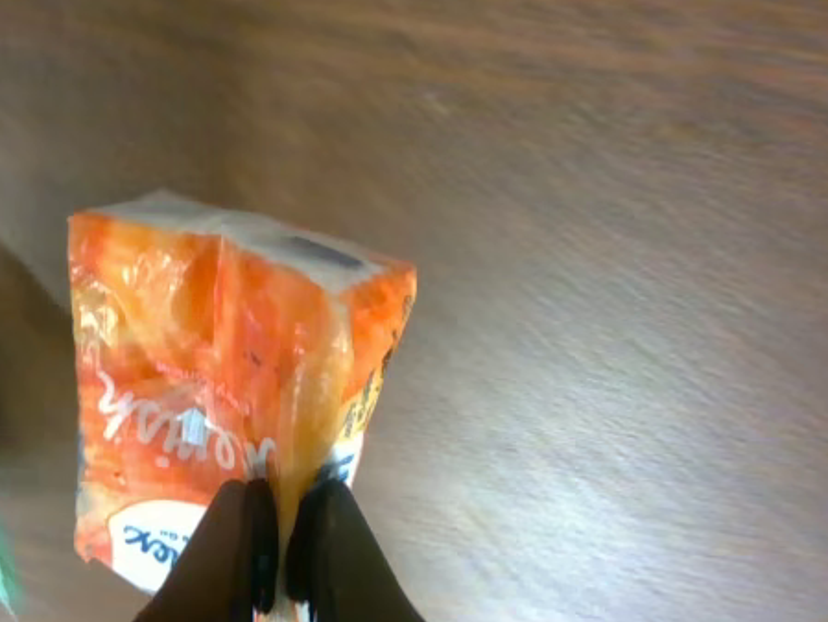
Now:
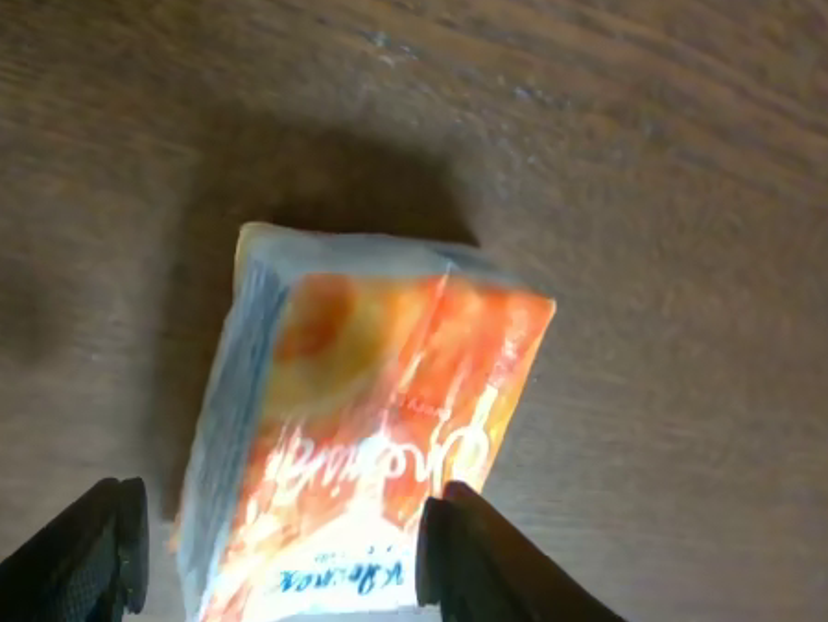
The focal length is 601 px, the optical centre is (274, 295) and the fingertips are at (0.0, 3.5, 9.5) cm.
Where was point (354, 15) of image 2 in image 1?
[406, 79]
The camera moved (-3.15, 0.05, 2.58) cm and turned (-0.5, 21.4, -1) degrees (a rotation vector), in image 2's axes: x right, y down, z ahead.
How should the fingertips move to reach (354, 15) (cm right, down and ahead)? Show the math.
In image 1: (406, 79)
Lens distortion: small
Corrected for the turn = (406, 79) rotated by (0.5, -21.4, 1) degrees = (183, 76)
Disparity in x = 183 - 354 = -171 px
Pixels from centre = 183 - 274 = -91 px
Depth = (focal length * move right - pixels from centre * move ahead) / disparity = (601 * (-3.15) - (-91) * 2.58) / (-171) = (-1893.15 - (-234.78)) / (-171) = -1658.37 / (-171) = 9.7 cm
Right of the camera = (x - centre x) * depth / focal length = (354 - 274) * 9.7 / 601 = 1.3 cm
Down from the camera = (y - centre y) * depth / focal length = (15 - 295) * 9.7 / 601 = -4.5 cm
From the fingertips = (right, down, depth) - fingertips = (1.3, -4.5, 9.7) - (0.0, 3.5, 9.5) = (1.3, -8.0, 0.2) cm
Between the fingers? no
